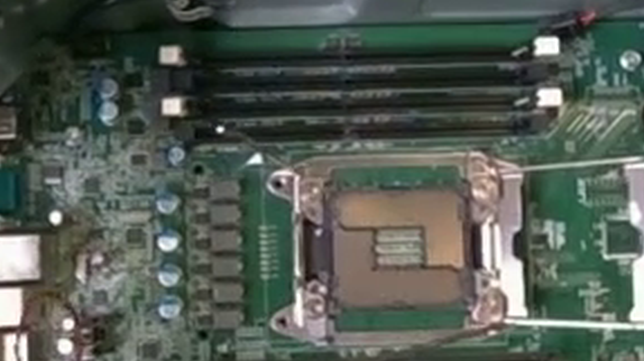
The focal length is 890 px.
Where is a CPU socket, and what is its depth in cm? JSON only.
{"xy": [398, 250], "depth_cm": 35.7}
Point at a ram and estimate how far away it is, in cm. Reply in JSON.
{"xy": [366, 106], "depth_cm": 35.9}
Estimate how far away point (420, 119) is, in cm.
35.9
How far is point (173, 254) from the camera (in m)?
0.357
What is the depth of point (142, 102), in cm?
36.0
